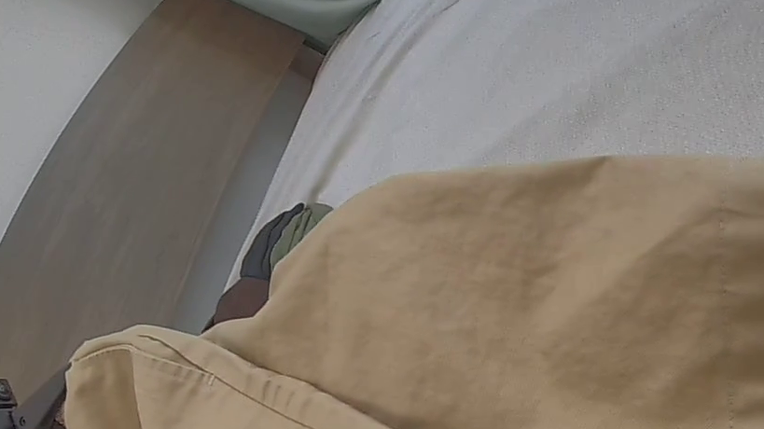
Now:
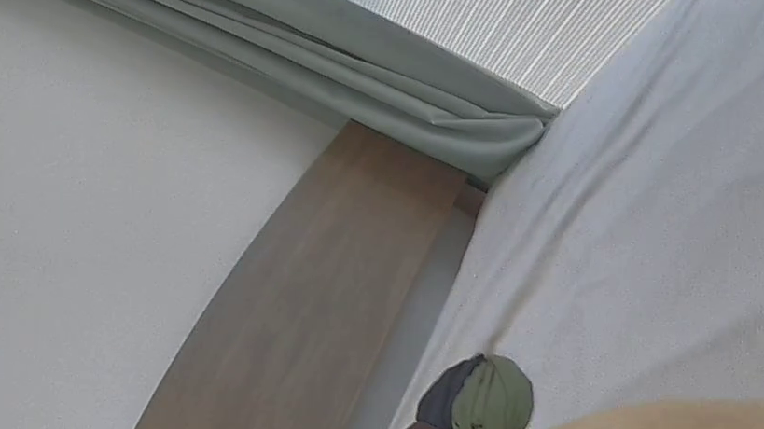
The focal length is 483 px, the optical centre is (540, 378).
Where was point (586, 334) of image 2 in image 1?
[393, 166]
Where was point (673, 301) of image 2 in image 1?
[466, 122]
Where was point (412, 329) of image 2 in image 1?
[245, 198]
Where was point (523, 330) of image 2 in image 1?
[342, 176]
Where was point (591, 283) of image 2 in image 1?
[403, 121]
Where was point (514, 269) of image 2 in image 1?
[340, 121]
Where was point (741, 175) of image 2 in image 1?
[541, 7]
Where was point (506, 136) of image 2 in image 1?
out of view
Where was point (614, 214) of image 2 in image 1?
[432, 57]
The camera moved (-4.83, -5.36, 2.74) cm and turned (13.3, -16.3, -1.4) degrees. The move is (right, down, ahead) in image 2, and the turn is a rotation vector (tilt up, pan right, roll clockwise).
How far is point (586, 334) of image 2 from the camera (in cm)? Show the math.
Same point in image 1: (393, 166)
Lens distortion: too large to triangulate
Depth by eye ≈ 45.2 cm
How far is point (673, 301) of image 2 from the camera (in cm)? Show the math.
Same point in image 1: (466, 122)
Lens distortion: too large to triangulate
Depth by eye ≈ 35.3 cm
